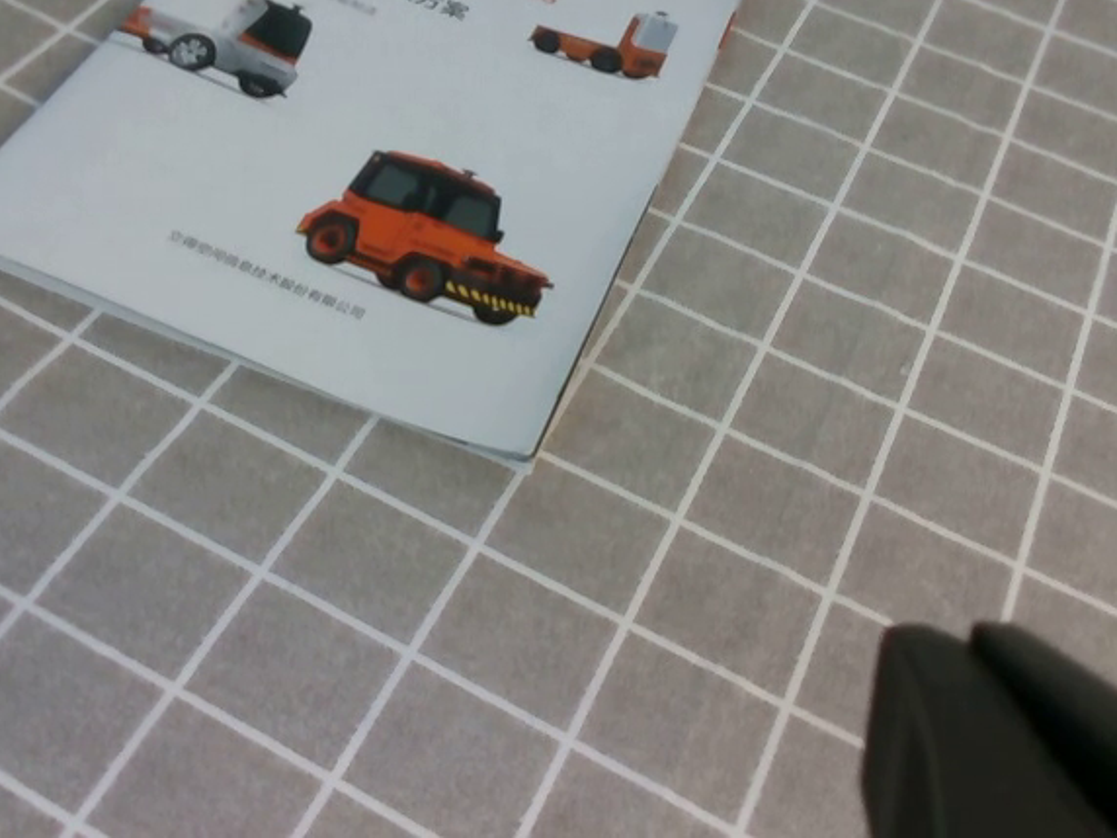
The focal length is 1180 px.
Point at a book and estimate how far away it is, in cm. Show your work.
Position in the image: (360, 163)
Endpoints: (132, 13), (642, 210)
Apparent size = √((642 - 132)² + (210 - 13)²) = 547 px
Physical size ≈ 21.3 cm
Depth = focal length × physical size / apparent size = 1180 × 21.3 / 547 = 45.9 cm
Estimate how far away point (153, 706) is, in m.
0.315
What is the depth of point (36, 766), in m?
0.304
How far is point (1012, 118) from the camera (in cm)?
48.8
